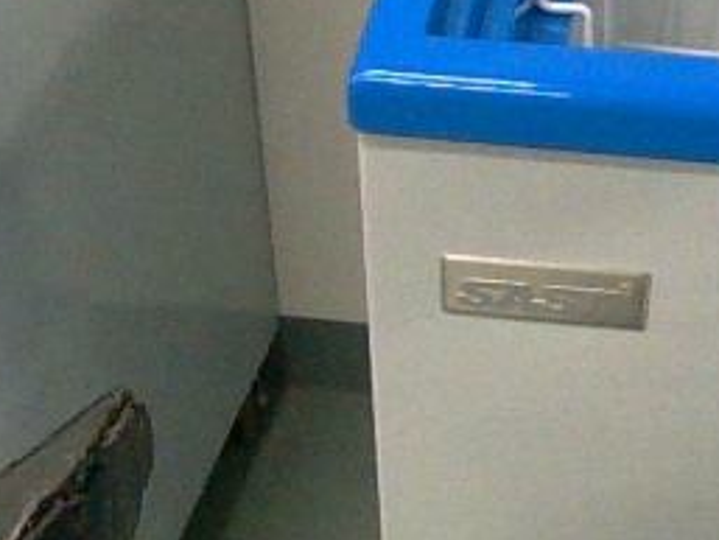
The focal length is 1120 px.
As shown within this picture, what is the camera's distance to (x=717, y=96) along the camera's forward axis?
0.32m

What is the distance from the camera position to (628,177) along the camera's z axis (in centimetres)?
34.3

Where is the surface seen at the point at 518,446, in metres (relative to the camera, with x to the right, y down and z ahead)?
(0.060, 0.065, 0.415)

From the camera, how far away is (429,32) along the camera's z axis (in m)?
0.36

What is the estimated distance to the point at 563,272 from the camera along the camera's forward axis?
1.213ft

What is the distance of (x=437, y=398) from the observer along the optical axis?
41.3 cm

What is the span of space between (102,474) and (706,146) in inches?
10.69

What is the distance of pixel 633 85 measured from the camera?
12.96 inches

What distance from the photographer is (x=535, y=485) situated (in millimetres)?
424

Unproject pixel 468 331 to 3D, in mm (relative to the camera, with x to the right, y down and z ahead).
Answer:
(39, 21, 393)

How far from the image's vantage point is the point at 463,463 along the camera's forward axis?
1.399 feet

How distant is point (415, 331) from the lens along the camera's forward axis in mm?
399

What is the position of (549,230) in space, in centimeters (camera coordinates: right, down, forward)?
(6.3, -1.3, 36.2)
